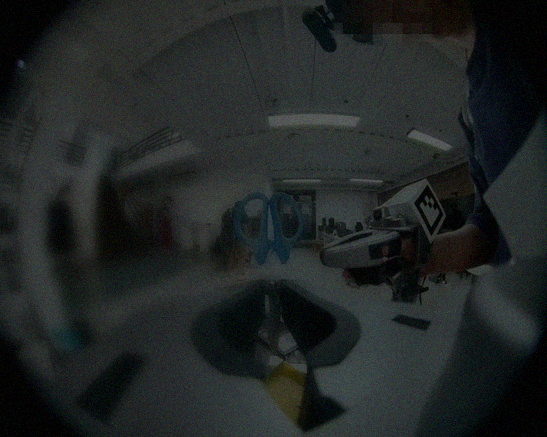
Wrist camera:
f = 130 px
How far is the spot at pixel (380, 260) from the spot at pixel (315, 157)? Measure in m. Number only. 3.32
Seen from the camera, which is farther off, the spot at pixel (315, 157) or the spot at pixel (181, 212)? spot at pixel (181, 212)
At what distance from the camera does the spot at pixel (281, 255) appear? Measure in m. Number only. 0.12
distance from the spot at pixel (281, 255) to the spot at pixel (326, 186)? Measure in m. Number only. 5.12
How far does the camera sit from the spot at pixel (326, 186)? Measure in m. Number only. 4.63
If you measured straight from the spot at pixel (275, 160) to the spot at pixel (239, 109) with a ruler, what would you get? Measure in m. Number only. 1.75
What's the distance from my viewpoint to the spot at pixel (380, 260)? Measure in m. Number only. 0.12
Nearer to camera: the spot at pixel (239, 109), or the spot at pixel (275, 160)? spot at pixel (239, 109)
